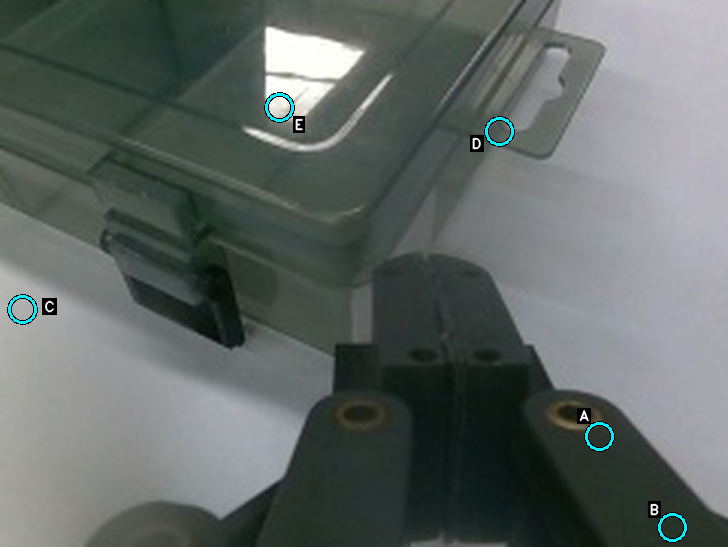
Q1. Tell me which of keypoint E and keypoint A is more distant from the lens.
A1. Keypoint E

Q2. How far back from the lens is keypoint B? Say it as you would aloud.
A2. Five centimetres

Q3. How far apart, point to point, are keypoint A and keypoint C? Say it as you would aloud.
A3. Thirteen centimetres

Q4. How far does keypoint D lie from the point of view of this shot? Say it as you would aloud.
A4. Thirteen centimetres

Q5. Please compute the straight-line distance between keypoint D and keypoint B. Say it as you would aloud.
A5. Nine centimetres

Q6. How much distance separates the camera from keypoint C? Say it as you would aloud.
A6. Fifteen centimetres

